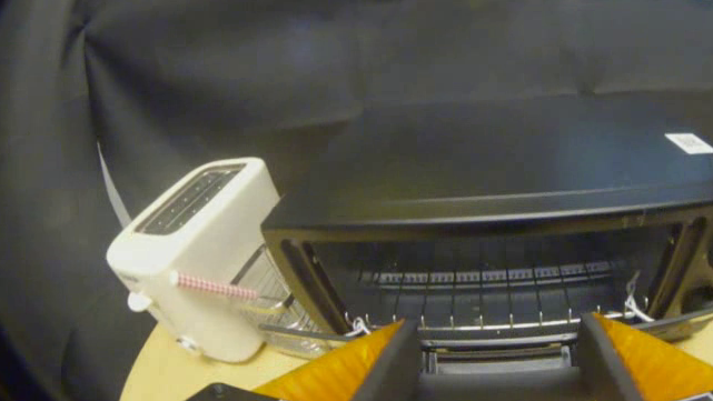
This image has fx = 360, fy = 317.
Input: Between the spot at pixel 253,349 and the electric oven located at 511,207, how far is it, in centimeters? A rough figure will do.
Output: 33 cm
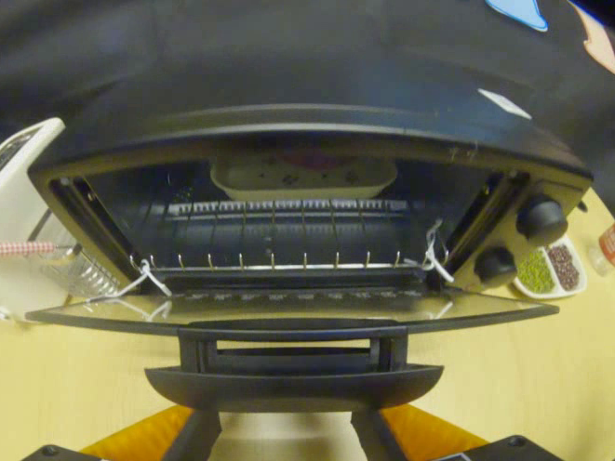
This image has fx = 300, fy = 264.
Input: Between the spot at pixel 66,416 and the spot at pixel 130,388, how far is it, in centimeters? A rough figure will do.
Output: 8 cm
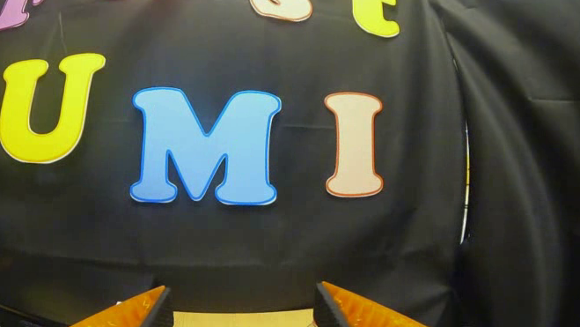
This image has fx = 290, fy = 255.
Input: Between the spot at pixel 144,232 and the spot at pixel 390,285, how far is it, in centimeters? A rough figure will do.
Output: 78 cm
